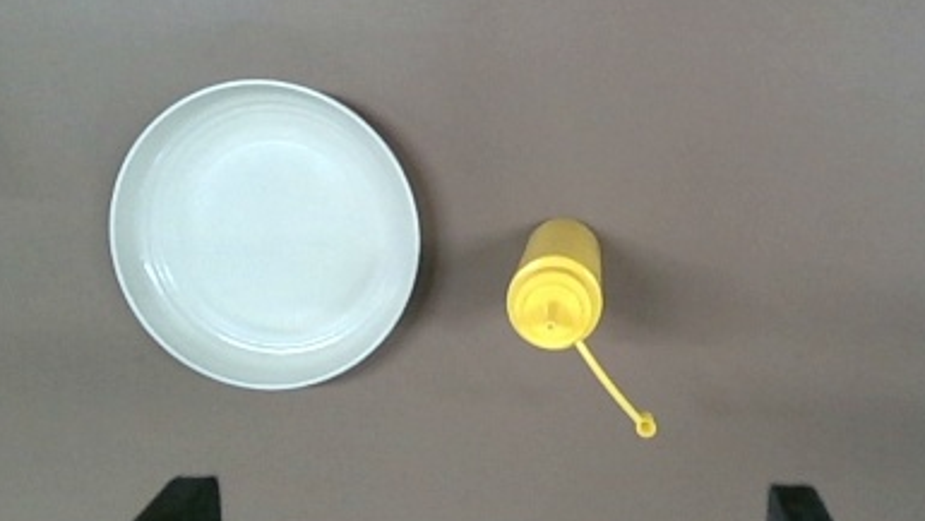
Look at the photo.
(1) Compare the depth of the cream-white plate and the yellow squeeze bottle; which is closer to the camera? Answer in JSON.
Solution: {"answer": "yellow squeeze bottle"}
(2) Looking at the cream-white plate, how wide is it? I need it in inches. Answer in JSON.
Solution: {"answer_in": 7.7}
(3) What's the length of the vector from the yellow squeeze bottle at pixel (553, 301) to the cream-white plate at pixel (260, 210)? I need it in inches. Answer in JSON.
Solution: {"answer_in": 9.8}
